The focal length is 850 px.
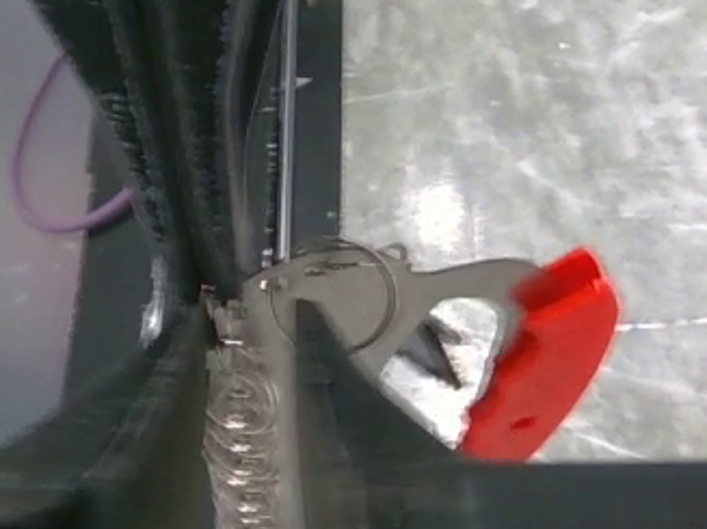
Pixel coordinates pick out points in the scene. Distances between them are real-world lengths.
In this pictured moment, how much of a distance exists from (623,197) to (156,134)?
30.8 centimetres

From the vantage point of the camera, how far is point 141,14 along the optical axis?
0.107 metres

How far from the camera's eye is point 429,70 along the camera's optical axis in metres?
0.452

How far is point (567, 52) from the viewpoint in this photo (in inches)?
16.83

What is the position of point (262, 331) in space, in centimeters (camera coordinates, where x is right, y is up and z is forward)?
(-1.6, -1.2, 15.2)

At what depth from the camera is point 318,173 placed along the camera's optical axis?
0.453 m

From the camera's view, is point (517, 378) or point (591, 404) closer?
point (517, 378)

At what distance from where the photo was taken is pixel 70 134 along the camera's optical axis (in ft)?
1.719

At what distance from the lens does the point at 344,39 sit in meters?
0.482

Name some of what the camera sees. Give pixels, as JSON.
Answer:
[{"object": "silvery chain", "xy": [262, 454]}]

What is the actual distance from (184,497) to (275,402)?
0.066 meters

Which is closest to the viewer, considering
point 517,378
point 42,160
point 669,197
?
point 517,378

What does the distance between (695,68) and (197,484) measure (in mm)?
359

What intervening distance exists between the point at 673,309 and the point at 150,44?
301 mm

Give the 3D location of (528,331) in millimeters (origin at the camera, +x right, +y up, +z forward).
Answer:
(39, -15, 197)

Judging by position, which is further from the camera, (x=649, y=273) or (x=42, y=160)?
(x=42, y=160)

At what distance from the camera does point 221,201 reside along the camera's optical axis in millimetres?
128

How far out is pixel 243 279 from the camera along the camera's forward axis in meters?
0.142
